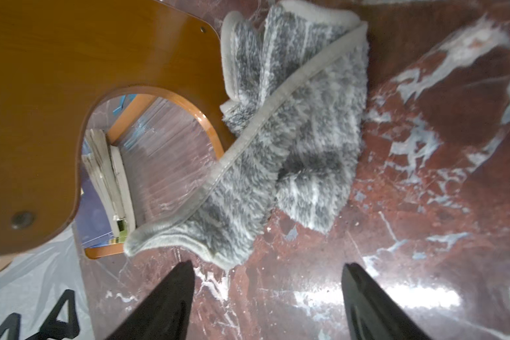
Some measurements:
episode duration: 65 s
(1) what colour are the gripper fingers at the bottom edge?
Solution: The gripper fingers are black.
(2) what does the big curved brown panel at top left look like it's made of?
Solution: It looks like it's made of varnished wood.
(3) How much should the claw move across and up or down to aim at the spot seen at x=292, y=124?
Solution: 0.5 in to the right, 1.7 in up
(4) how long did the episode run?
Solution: The episode ran for 65 s.
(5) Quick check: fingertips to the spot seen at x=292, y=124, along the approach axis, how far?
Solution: approx. 2.1 in
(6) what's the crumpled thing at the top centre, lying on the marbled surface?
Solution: a crumpled cloth
